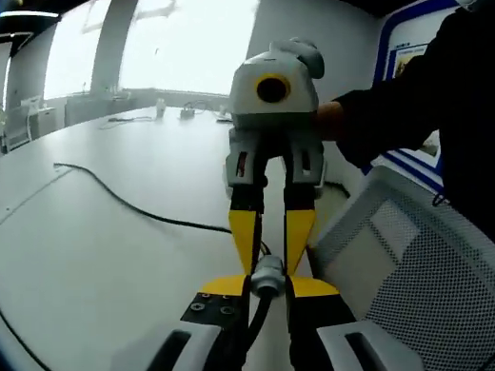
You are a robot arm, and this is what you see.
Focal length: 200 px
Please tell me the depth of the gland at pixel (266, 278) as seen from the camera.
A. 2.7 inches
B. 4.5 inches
B.
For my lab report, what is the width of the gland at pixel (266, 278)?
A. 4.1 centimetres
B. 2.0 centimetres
B.
